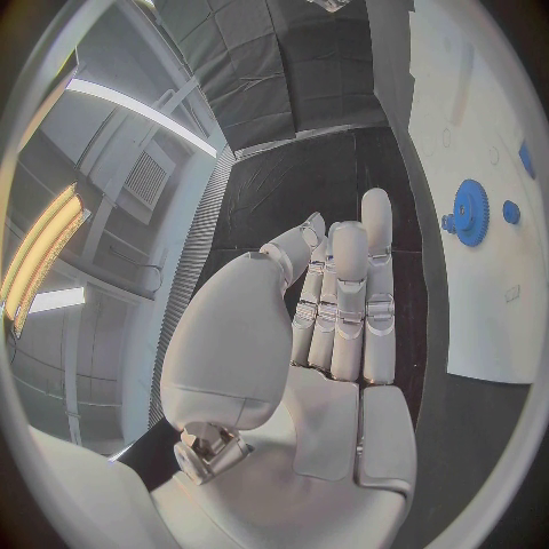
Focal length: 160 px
**Report the depth value at point (386,150). I need it in centimeters.**
70.4 centimeters

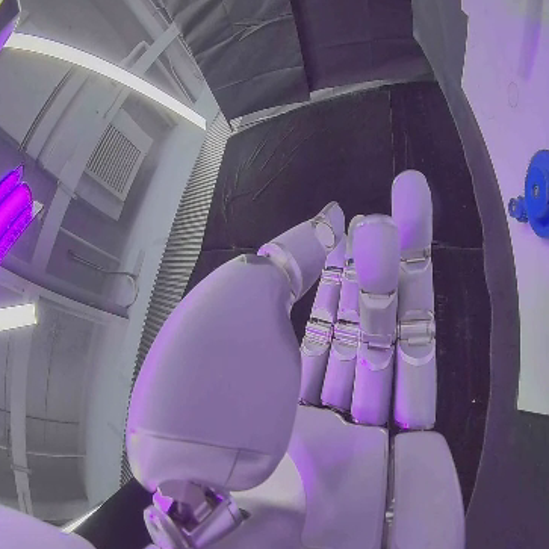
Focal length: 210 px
**Report the depth value at point (427,158). I need it in centimeters.**
65.2 centimeters

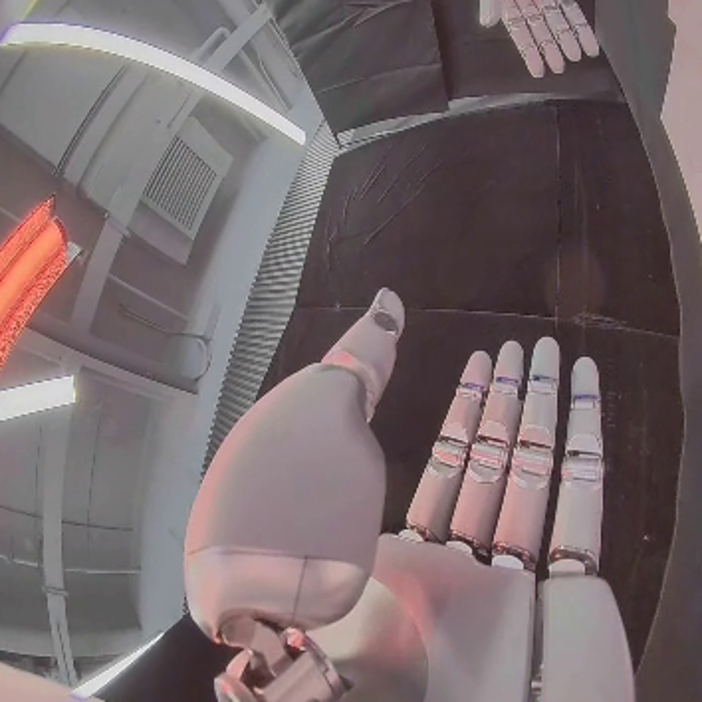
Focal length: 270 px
**Report the depth value at point (441,344). I need it in centimeters.**
74.4 centimeters

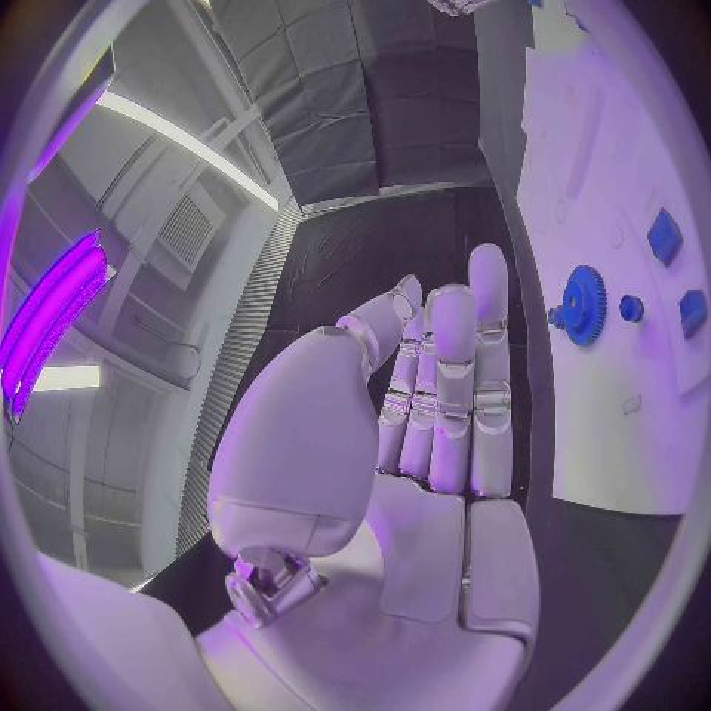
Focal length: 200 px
**Report the depth value at point (225,209). I need it in centimeters.**
177.0 centimeters

